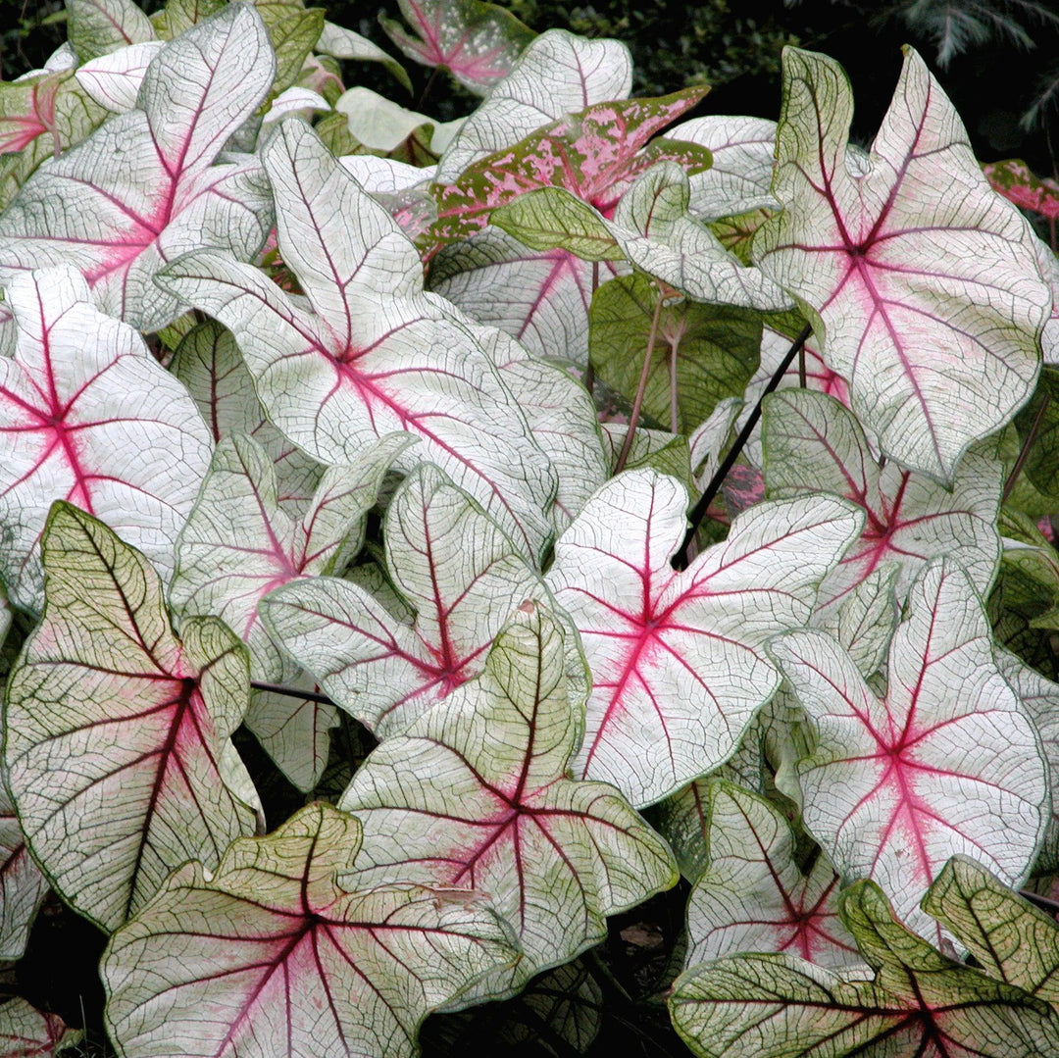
Operator: I want the one farther from the camera, the green leaf near (512, 802) or the white caladium leaf near (369, 340).
Robot: The white caladium leaf
